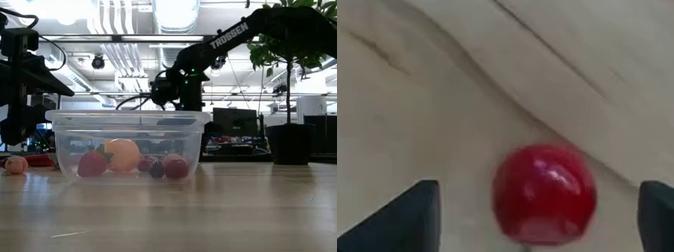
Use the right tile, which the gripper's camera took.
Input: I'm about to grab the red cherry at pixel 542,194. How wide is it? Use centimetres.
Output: 2.4 cm.
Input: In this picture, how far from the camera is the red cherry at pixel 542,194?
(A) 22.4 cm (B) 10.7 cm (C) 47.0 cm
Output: B
